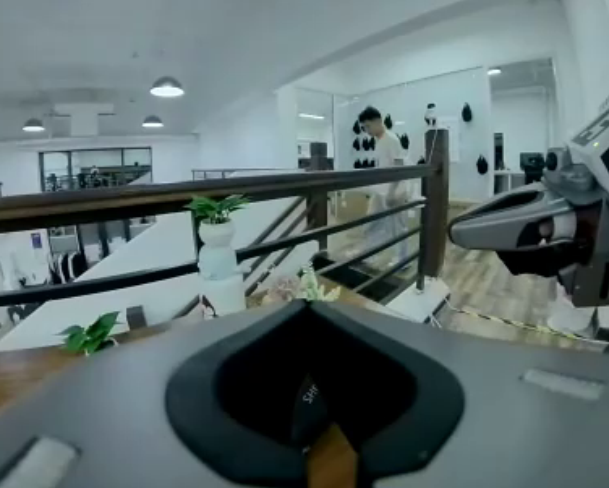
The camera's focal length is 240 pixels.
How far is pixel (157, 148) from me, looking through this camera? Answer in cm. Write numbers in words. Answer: four hundred eighty-three centimetres
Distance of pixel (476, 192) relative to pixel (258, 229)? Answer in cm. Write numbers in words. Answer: two hundred ninety-one centimetres
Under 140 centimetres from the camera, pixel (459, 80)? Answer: no
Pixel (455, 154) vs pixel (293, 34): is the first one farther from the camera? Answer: yes
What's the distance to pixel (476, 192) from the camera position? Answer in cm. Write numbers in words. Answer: two hundred eighty-nine centimetres
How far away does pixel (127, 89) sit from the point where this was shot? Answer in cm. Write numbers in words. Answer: three hundred sixty-six centimetres
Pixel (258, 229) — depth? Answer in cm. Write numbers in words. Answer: two hundred thirty-eight centimetres
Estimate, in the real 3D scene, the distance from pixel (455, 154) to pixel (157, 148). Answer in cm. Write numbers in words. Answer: five hundred ninety-five centimetres
